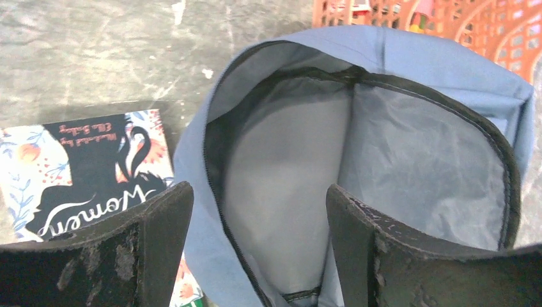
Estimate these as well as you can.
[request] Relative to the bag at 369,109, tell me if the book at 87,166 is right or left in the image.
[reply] left
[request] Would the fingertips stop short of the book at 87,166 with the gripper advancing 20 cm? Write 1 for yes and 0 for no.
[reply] 0
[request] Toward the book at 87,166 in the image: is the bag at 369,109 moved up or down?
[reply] down
